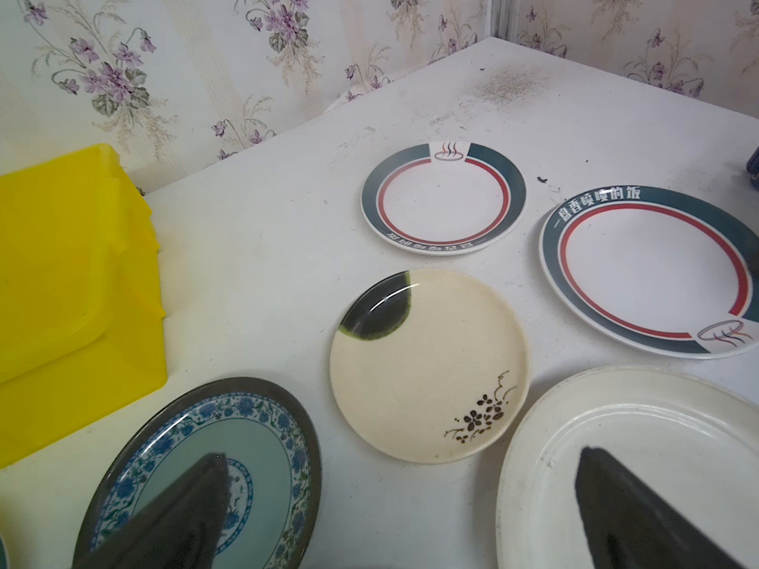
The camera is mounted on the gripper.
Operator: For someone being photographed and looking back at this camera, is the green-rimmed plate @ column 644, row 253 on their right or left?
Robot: left
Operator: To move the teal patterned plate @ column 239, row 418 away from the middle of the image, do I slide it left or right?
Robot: left
